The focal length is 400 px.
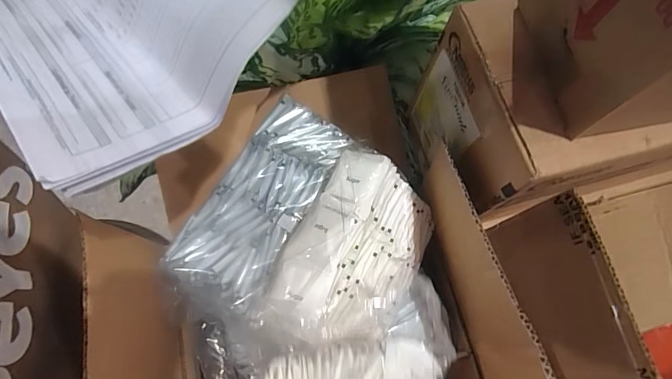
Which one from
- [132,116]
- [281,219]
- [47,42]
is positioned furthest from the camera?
[281,219]

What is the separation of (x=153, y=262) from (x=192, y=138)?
202 mm

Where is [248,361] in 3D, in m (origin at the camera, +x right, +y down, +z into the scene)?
(-0.083, 0.162, 0.375)

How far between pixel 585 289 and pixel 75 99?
33.3 cm

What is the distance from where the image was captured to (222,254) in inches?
14.51

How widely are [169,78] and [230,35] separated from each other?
0.045m

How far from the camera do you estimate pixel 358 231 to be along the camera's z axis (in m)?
0.341

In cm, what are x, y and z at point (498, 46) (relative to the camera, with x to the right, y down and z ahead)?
(10.9, -9.5, 27.0)

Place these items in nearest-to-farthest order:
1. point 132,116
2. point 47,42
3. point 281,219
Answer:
1. point 132,116
2. point 47,42
3. point 281,219

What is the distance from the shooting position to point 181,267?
0.356 m

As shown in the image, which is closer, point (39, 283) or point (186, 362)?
point (39, 283)

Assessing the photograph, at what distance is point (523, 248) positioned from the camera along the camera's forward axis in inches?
12.95

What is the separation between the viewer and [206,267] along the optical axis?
0.362 m

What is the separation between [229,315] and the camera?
352 mm

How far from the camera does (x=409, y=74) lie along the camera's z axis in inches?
17.69

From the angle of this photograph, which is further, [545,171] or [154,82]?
[545,171]

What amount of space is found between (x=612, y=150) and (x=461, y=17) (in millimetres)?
130

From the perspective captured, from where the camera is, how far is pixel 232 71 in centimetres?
19.2

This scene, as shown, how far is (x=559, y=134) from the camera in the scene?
25.4 cm

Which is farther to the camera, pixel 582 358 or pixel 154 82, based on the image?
pixel 582 358

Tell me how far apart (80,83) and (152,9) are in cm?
5.5

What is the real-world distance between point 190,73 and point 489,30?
7.80 inches

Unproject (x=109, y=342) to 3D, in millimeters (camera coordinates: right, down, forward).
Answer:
(-157, 106, 274)
